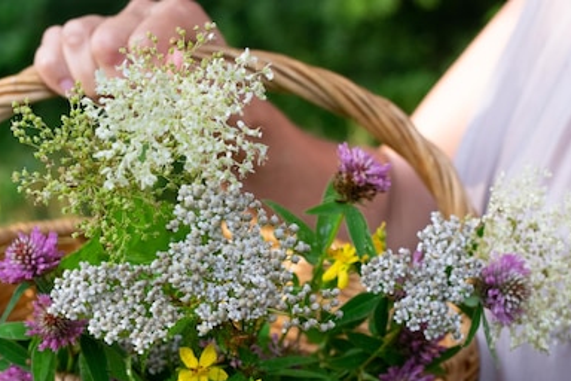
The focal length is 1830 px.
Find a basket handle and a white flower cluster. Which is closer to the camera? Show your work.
Basket handle: at (283, 79), depth ≈ 88.7 cm
White flower cluster: at (189, 274), depth ≈ 75.9 cm
Comparison: 75.9 < 88.7
Closer to the camera: white flower cluster
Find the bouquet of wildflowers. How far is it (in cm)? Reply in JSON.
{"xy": [250, 279], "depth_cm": 75.6}
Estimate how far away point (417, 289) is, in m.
0.790
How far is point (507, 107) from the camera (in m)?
1.041
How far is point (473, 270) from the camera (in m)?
0.802
